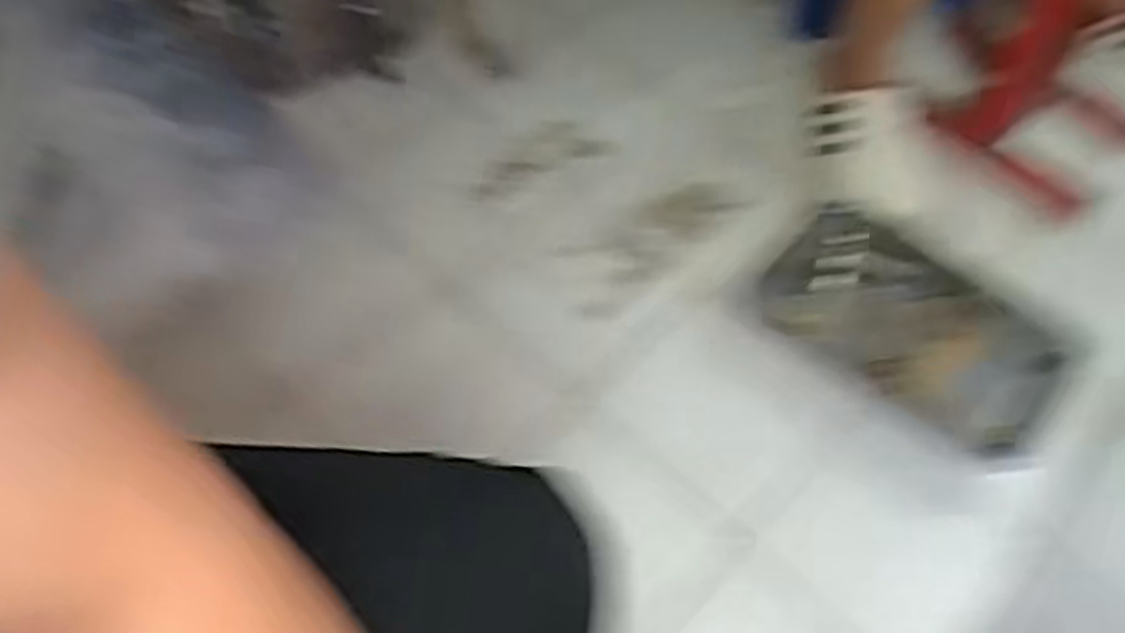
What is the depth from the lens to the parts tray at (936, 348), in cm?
109.5
